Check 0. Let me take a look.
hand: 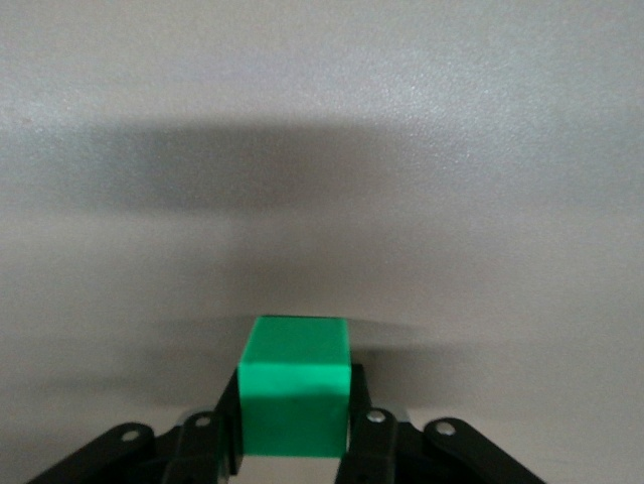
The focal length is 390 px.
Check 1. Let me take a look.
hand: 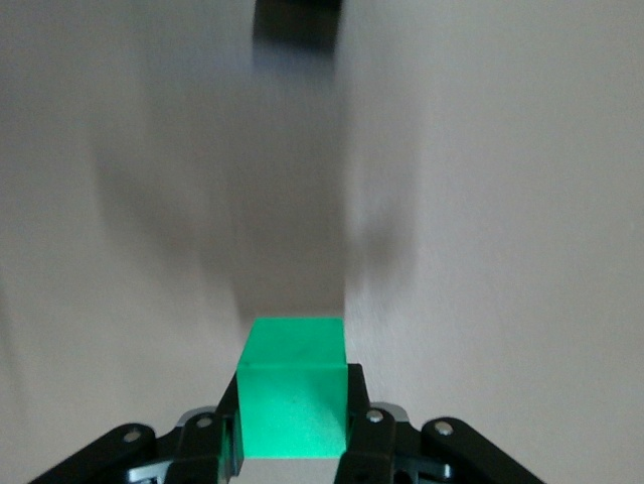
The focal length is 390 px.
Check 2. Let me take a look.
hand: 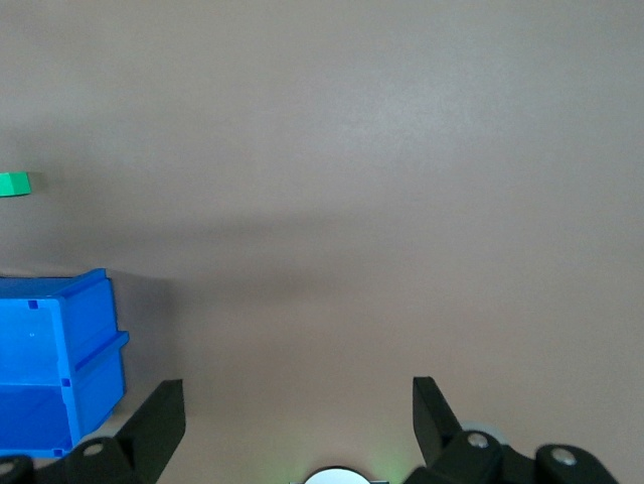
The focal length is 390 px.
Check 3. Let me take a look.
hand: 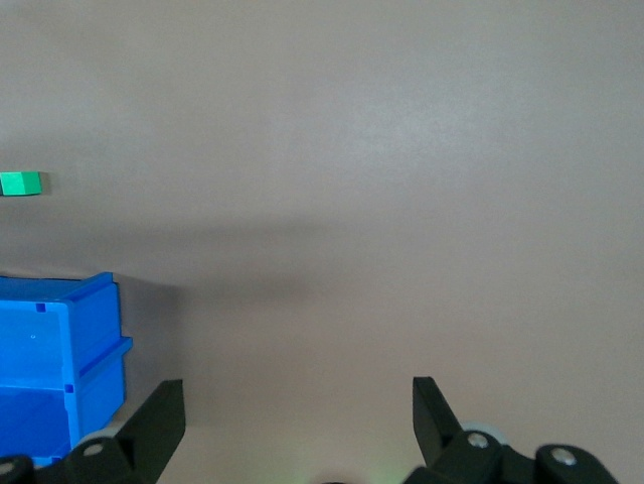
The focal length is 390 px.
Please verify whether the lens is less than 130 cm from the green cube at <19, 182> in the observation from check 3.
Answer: Yes.
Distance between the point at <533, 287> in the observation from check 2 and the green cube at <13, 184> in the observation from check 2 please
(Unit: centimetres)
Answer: 84.7
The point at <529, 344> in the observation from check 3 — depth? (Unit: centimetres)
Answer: 63.6
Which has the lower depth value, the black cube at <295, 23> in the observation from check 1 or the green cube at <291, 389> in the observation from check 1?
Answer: green cube
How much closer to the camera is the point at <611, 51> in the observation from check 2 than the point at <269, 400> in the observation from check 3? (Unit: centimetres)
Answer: 14.6
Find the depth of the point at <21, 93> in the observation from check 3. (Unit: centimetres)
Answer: 60.9
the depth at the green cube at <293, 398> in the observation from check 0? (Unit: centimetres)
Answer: 12.6
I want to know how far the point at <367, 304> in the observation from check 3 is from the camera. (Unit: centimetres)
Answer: 64.0
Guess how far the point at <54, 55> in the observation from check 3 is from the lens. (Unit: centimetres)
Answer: 59.3
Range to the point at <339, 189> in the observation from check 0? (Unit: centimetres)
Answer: 13.8
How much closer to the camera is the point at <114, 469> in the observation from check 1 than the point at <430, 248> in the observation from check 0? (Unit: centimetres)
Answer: 4.6
